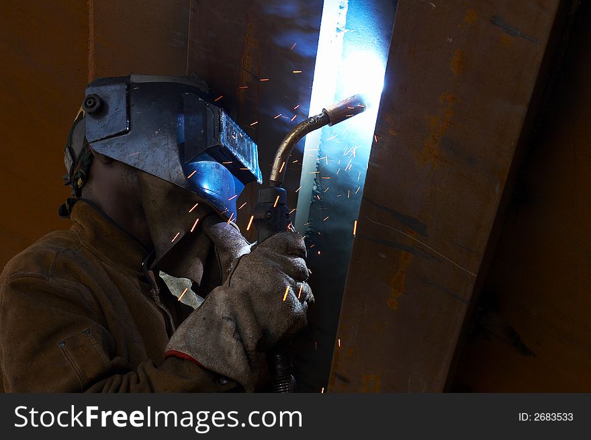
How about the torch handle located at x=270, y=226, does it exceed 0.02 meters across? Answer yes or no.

yes

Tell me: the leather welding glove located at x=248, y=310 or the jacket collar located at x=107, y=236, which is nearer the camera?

the leather welding glove

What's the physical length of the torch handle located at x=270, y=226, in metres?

about 0.25 meters

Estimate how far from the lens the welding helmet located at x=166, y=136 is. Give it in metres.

about 1.26 meters

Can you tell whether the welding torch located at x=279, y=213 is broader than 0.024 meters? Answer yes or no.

yes

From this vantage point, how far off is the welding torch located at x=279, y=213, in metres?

about 1.19 meters

